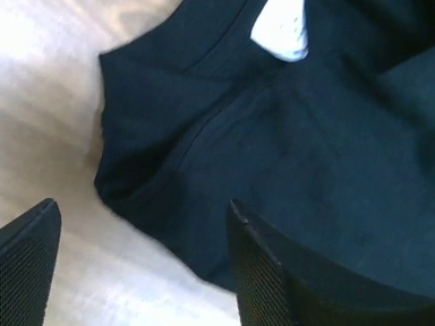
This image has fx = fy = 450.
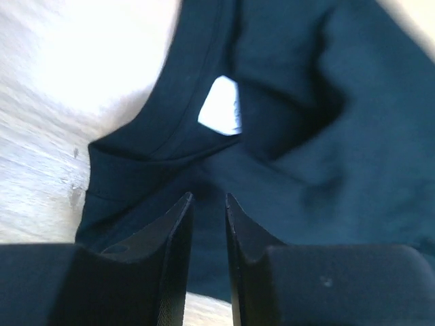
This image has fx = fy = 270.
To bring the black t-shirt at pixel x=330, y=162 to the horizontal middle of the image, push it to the left.
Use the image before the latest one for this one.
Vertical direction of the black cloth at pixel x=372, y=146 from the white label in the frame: down
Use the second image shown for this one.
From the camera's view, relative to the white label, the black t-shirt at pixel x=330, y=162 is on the right.
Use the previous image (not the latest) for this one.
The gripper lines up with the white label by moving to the right.
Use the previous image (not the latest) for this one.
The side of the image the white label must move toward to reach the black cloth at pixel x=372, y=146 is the right.
